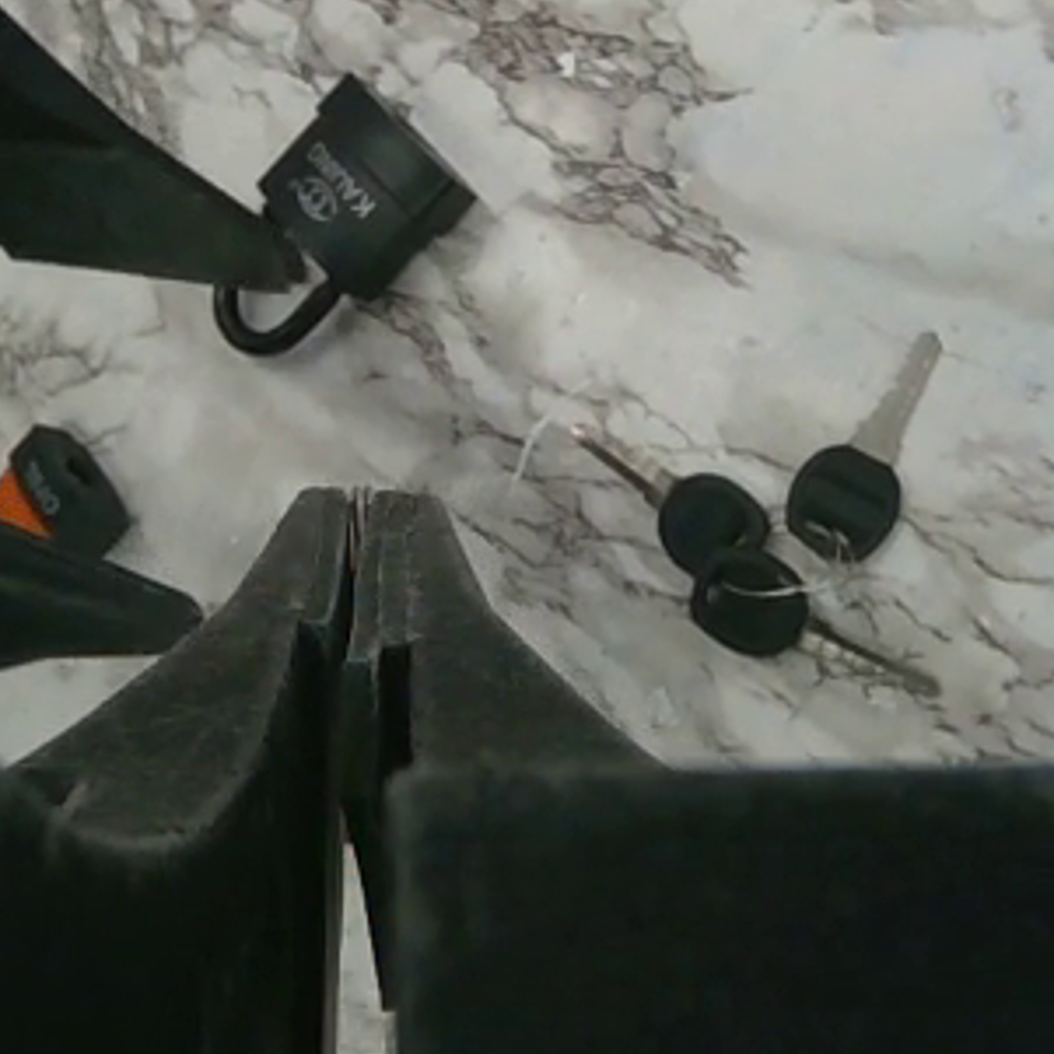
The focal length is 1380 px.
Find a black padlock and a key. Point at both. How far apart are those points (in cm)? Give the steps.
Black padlock: pixel (358, 194), depth ≈ 41.0 cm
Key: pixel (849, 495), depth ≈ 34.7 cm
Offset in the image plane ≈ 15.1 cm
Depth offset = 41.0 − 34.7 = 6.3 cm
Straight-line distance = √(offset in the image plane² + depth offset²) = √(15.1² + 6.3²) = 16.4 cm
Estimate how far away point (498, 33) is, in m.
0.436
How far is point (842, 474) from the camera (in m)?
0.349
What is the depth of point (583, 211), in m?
0.407
